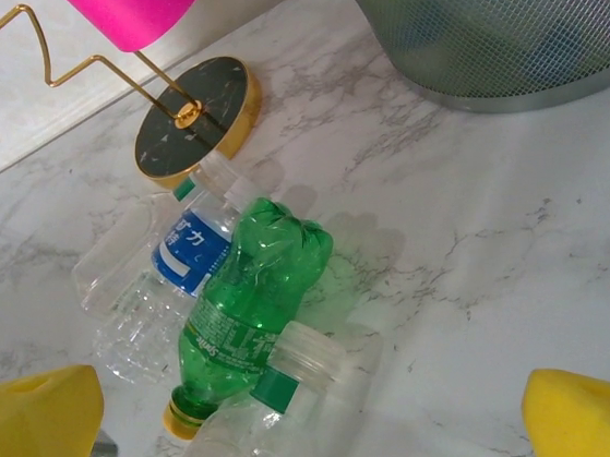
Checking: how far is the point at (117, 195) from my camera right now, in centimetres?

approximately 48.4 centimetres

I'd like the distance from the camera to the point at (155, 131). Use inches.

approximately 18.1 inches

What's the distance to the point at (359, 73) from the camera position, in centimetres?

approximately 36.8 centimetres

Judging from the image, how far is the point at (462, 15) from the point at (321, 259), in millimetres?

approximately 153 millimetres

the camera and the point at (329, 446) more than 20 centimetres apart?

yes

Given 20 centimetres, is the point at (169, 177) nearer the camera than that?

no

